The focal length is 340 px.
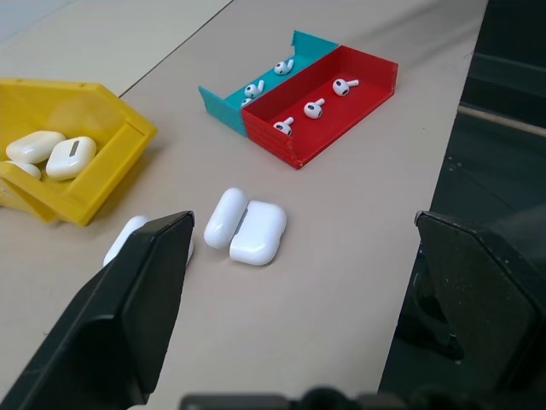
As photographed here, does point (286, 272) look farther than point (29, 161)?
No

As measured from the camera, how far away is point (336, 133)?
0.311 metres

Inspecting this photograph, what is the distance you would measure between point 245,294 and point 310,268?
4.8 centimetres

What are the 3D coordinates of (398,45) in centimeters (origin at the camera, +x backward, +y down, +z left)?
(-39.4, -19.1, -15.1)

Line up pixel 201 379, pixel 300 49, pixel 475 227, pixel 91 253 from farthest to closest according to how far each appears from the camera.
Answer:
pixel 300 49
pixel 91 253
pixel 201 379
pixel 475 227

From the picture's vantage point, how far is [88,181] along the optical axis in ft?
0.895

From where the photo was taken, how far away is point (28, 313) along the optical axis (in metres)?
0.247

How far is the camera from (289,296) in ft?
0.738

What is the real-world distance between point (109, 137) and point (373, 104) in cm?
26.7

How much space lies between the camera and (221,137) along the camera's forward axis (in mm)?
339

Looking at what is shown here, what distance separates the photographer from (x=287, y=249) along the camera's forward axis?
248mm

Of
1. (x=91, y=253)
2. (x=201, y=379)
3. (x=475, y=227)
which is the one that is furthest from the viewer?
(x=91, y=253)

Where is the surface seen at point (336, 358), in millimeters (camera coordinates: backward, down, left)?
(-196, 90, -38)

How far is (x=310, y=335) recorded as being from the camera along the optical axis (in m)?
0.207

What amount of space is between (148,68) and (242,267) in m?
0.354

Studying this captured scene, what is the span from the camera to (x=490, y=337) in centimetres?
6.9

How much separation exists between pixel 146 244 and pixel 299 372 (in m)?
0.158

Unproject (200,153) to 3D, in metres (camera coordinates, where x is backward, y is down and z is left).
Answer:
(-0.328, -0.052, 0.070)

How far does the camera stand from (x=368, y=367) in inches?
7.49

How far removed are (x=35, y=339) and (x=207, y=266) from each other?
13.0 centimetres

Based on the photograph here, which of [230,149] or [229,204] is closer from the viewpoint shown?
[229,204]

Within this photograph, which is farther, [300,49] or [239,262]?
[300,49]

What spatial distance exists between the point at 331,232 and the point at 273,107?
5.98 inches
